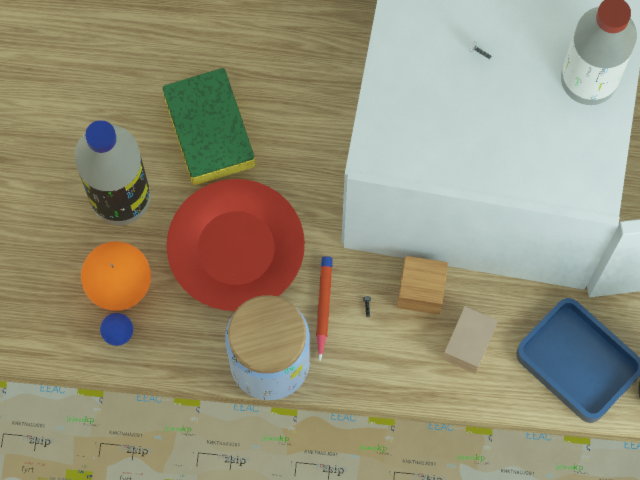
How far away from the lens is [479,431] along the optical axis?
281.0cm

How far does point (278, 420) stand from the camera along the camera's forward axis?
2.81 metres

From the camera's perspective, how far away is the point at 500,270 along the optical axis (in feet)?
6.36

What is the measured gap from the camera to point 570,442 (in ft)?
9.20

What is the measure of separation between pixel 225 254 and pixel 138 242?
0.316ft

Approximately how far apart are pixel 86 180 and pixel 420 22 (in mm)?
377

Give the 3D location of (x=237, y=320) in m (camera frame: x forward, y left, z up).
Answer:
(1.807, 0.083, -0.081)

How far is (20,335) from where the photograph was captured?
1934mm

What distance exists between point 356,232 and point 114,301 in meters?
0.26

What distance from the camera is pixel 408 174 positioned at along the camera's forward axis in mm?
1748

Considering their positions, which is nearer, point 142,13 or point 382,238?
point 382,238

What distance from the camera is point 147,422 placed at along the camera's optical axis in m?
2.81

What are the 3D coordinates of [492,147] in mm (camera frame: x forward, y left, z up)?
(1757, -168, 90)

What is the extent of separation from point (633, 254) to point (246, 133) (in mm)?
447

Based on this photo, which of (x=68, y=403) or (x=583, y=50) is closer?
(x=583, y=50)

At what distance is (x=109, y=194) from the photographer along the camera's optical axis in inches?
73.64

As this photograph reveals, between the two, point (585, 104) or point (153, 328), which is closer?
point (585, 104)

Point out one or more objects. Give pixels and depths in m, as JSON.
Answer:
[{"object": "block", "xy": [470, 340], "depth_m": 1.901}, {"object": "plate", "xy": [235, 243], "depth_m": 1.961}]
